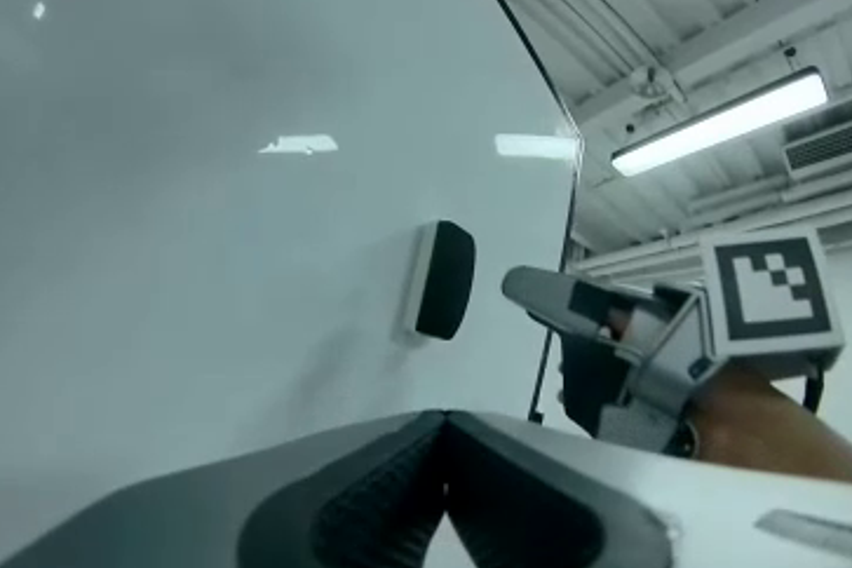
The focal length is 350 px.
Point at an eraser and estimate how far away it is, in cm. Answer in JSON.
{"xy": [444, 280], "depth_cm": 33.5}
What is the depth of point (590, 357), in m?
0.215
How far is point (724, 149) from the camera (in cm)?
182.3
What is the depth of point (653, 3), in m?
1.304
